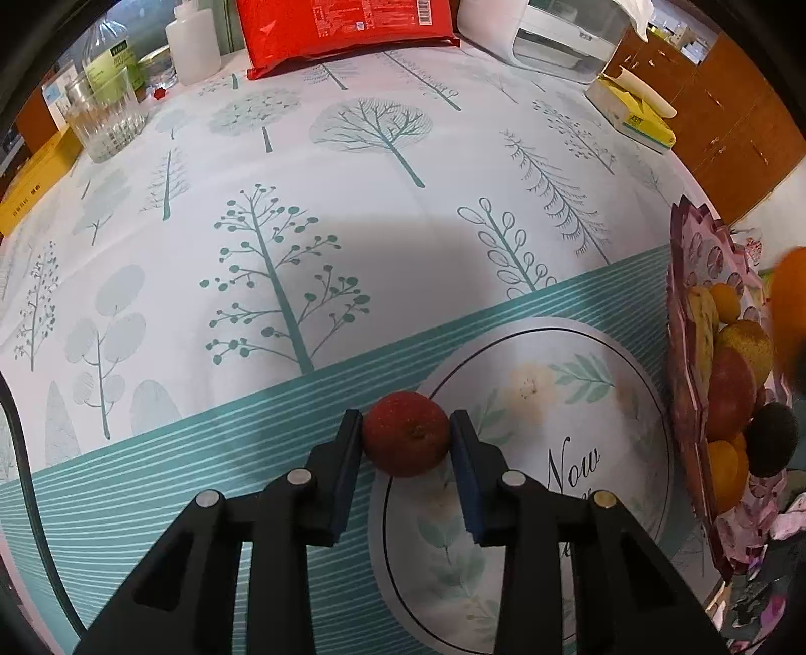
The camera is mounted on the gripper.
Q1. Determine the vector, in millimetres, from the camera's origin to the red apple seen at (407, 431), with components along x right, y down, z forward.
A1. (2, 31, 103)

